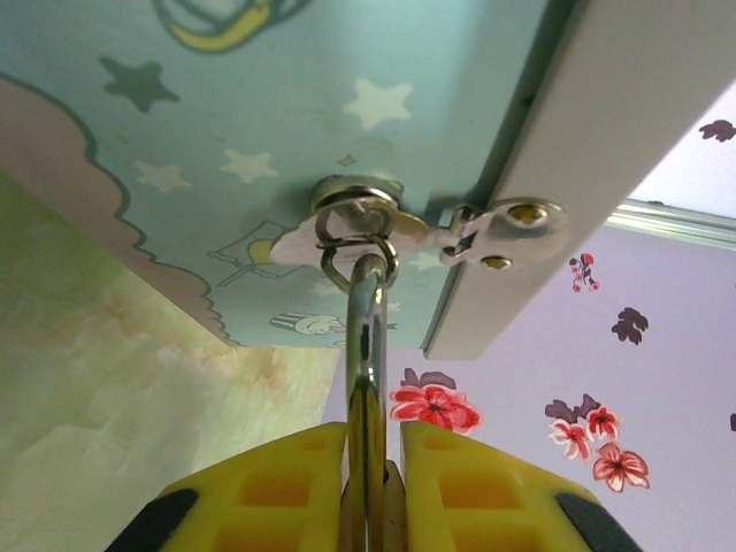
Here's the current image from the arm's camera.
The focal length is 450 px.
range to the surface at 493,153 = 53 mm
real distance the surface at 300,475 to the surface at 557,466 = 598 mm
the surface at 300,475 camera range = 70 mm
the surface at 557,466 range from camera = 570 mm
straight-line distance the surface at 550,357 to the surface at 286,122 = 653 mm
range to the surface at 67,426 = 112 mm
range delta the surface at 550,357 minus the surface at 286,122 = 582 mm
